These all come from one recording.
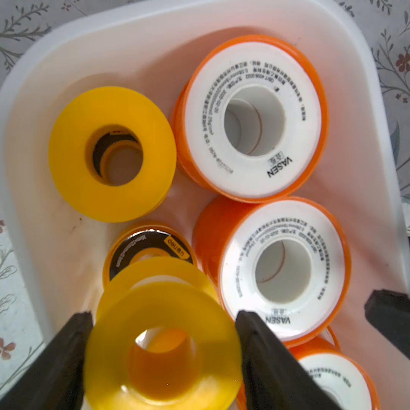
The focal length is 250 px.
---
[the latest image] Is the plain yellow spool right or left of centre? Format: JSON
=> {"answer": "left"}
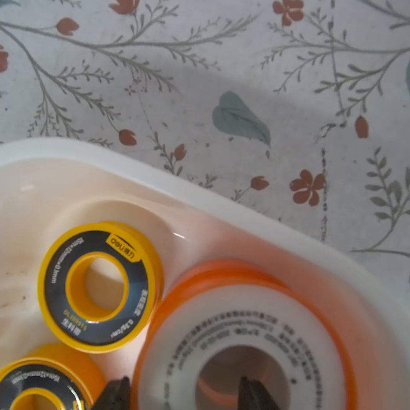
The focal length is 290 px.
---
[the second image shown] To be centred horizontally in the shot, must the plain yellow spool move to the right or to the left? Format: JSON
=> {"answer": "right"}
